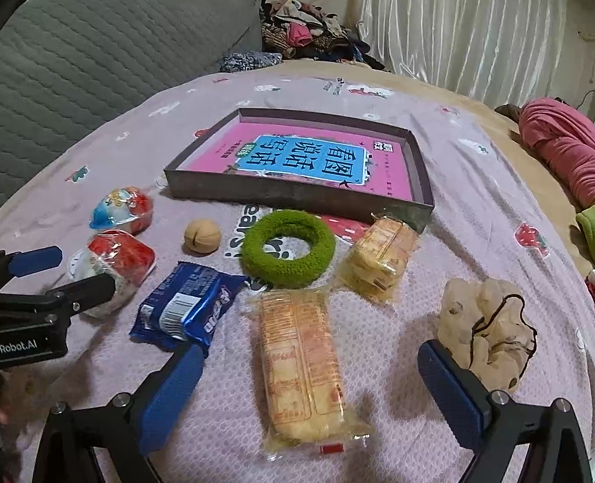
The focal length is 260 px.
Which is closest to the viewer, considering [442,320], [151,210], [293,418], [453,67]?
[293,418]

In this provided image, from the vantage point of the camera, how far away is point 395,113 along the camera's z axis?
0.508 m

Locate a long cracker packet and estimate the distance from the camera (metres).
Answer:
(299, 364), 0.123 metres

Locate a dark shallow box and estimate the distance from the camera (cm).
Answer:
(297, 193), 26.2 cm

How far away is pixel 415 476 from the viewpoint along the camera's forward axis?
0.092m

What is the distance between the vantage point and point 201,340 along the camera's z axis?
5.49 inches

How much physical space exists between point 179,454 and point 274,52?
1.917 metres

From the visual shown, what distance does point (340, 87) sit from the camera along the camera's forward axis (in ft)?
2.209

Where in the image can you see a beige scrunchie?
(485, 332)

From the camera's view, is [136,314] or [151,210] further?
[151,210]

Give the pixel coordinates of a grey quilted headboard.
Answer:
[80,59]

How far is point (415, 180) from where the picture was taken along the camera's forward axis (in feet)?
1.013

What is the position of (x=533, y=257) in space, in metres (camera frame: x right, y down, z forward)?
(0.284, 0.010, 0.221)

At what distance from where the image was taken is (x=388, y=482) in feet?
0.299

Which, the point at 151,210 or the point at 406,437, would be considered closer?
the point at 406,437

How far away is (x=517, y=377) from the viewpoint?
0.106 m

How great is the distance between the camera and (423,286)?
19.3 centimetres

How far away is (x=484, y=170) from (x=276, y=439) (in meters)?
0.493

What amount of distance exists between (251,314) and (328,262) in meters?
0.068

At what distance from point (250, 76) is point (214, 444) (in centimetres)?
95.0

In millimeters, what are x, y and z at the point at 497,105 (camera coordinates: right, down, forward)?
(2028, -1511, 1863)
